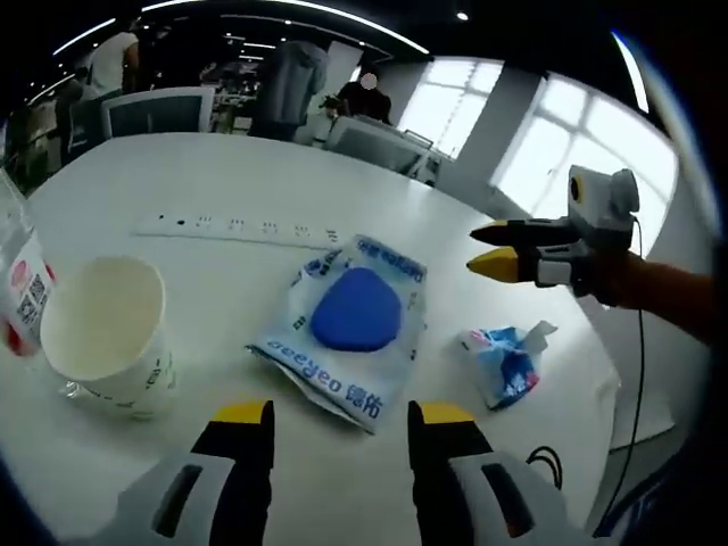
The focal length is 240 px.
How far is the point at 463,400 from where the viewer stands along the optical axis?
19.3 centimetres

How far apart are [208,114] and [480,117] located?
3.11m

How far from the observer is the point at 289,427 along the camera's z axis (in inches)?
5.44

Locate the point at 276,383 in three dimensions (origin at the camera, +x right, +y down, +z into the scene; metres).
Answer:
(-0.054, 0.067, 0.157)

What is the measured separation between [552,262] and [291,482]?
0.832 feet

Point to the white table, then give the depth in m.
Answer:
[228, 182], 0.332 m

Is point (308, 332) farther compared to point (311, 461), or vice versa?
point (308, 332)

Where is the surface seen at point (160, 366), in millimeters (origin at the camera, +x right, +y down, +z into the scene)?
(-97, 39, 89)

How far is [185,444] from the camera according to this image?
102mm

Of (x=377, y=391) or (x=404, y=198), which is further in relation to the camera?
(x=404, y=198)

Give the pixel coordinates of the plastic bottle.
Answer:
(16, 284)

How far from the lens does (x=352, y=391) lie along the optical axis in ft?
0.49

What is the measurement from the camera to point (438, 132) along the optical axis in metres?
2.93

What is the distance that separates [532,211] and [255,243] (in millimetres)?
2561

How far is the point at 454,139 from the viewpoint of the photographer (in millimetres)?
2703

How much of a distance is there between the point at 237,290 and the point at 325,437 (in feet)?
0.47

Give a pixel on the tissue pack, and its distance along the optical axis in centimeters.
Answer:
[501, 361], 20.9 centimeters

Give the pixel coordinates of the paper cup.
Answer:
(108, 333)

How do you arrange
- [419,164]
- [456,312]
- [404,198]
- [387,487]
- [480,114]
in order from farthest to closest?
1. [480,114]
2. [419,164]
3. [404,198]
4. [456,312]
5. [387,487]

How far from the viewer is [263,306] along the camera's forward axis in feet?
0.65

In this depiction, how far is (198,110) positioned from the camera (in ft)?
1.73

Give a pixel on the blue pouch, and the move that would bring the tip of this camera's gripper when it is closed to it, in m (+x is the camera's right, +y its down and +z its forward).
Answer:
(350,324), offset (0.001, -0.022, 0.069)
